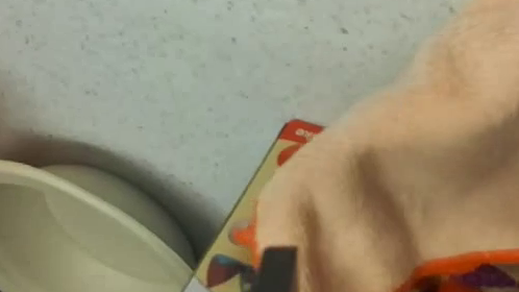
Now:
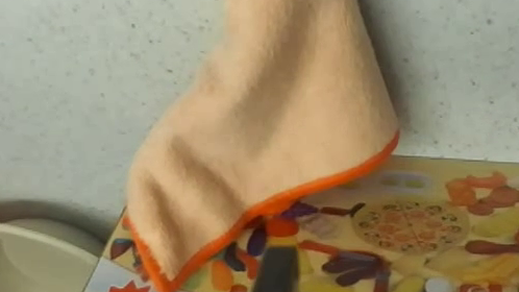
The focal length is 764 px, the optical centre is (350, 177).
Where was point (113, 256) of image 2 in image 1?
[210, 281]
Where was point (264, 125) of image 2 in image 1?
[498, 158]
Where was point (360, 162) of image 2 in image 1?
out of view
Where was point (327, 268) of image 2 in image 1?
out of view
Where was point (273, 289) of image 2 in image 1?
on the gripper
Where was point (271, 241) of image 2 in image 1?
out of view
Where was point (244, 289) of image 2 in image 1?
out of view
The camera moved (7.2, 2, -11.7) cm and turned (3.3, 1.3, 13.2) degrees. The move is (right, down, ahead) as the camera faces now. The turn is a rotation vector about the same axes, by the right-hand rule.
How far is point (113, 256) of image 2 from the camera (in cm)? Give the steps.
Same point in image 1: (210, 281)
Lens distortion: small
Without the rotation = (210, 281) rotated by (-3.3, -1.3, -13.2) degrees = (224, 358)
Shift in x = 224 - 113 = 111 px
Pixels from centre = 224 - 350 = -126 px
Depth = (focal length * move right - pixels from centre * move ahead) / shift = (764 * 7.2 - (-126) * (-11.7)) / 111 = (5500.8 - 1474.2) / 111 = 4026.6 / 111 = 36.3 cm
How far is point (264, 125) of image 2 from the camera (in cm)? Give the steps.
Same point in image 1: (498, 158)
Lens distortion: small
Without the rotation = (498, 158) rotated by (-3.3, -1.3, -13.2) degrees = (477, 170)
Shift in x = 477 - 264 = 213 px
Pixels from centre = 477 - 350 = 127 px
Depth = (focal length * move right - pixels from centre * move ahead) / shift = (764 * 7.2 - 127 * (-11.7)) / 213 = (5500.8 - (-1485.9)) / 213 = 6986.7 / 213 = 32.8 cm
